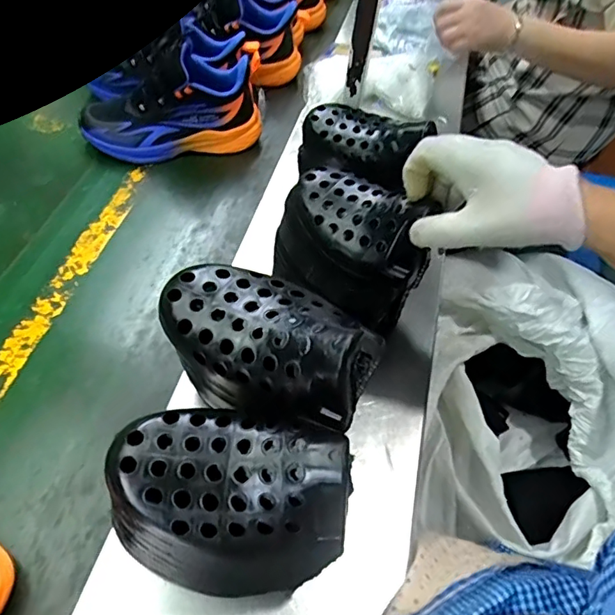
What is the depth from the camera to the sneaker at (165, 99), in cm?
69.2
